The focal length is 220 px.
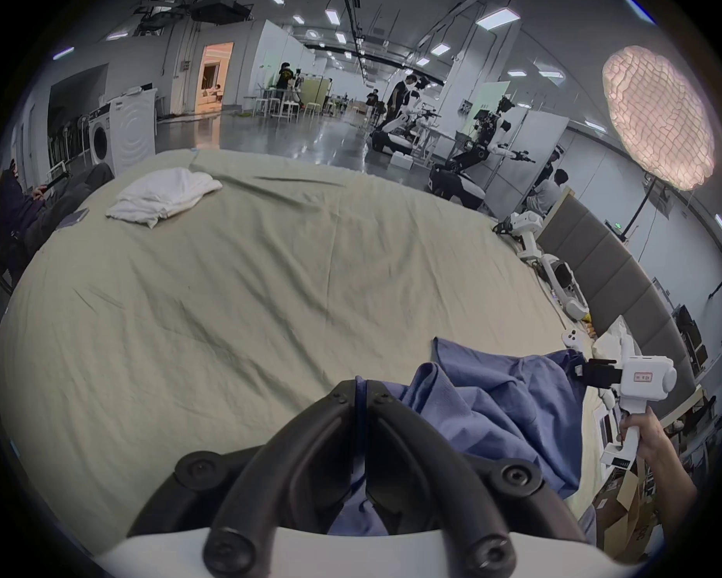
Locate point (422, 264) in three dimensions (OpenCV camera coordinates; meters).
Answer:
(0.126, -0.050, 0.441)

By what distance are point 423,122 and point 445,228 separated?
3.38 m

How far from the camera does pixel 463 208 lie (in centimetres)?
84.5

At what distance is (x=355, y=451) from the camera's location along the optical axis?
86 millimetres

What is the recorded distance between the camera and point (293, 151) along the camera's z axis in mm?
2316

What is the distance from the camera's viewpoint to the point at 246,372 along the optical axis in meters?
0.21

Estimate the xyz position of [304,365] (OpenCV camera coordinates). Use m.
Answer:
(-0.064, 0.087, 0.236)

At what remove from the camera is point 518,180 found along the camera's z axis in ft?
7.00

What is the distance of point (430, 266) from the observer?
445 mm

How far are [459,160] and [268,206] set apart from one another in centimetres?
250.7

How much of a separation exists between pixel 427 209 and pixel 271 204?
18.99 inches

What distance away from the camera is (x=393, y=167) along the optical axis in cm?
274.1

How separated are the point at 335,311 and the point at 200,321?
7.15 inches

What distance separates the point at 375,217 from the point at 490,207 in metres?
3.06

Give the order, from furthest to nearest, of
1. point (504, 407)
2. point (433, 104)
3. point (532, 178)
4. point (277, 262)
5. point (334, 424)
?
point (433, 104), point (532, 178), point (277, 262), point (504, 407), point (334, 424)

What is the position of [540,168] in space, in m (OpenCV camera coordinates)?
(2.050, -1.386, 1.709)

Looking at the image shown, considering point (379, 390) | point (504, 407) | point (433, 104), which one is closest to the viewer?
point (379, 390)

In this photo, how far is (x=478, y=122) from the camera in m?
1.79

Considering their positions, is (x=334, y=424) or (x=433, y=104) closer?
(x=334, y=424)

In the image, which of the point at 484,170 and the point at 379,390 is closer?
the point at 379,390

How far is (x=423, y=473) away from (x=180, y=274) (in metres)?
0.36

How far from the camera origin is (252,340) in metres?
0.24

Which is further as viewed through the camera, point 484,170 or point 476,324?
point 484,170
